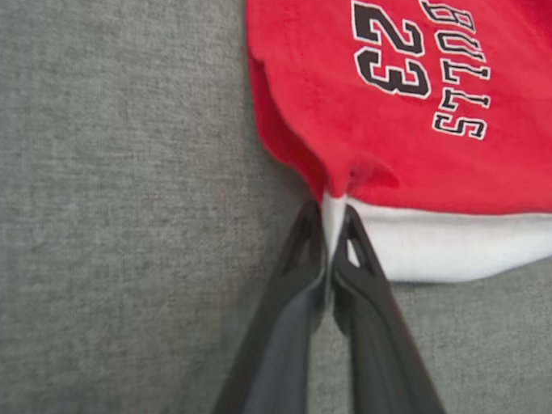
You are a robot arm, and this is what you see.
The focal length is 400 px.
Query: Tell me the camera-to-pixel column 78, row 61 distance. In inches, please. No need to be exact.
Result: I'd estimate 4 inches.
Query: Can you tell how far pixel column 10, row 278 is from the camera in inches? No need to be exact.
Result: Roughly 3 inches.
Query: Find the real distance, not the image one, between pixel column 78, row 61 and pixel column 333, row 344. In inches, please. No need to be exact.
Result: Best guess: 4 inches.
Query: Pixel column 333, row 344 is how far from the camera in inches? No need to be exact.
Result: 4 inches.
